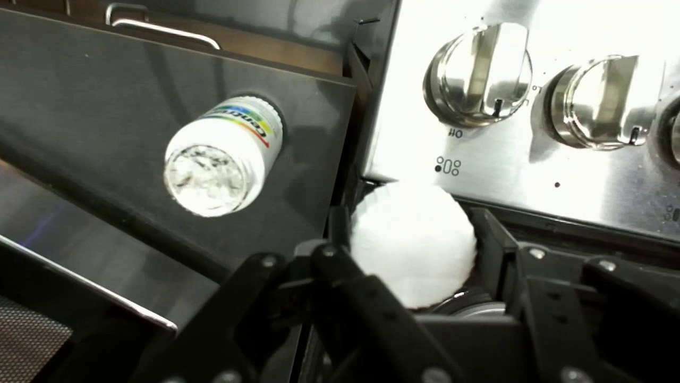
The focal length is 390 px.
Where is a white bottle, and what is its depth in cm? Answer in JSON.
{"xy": [217, 160], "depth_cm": 19.4}
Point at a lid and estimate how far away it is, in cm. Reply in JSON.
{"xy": [411, 249], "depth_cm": 15.8}
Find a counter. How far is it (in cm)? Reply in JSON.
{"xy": [107, 80], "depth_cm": 28.0}
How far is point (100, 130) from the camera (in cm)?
29.5
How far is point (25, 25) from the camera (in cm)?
26.8
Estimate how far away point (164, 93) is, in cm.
28.3
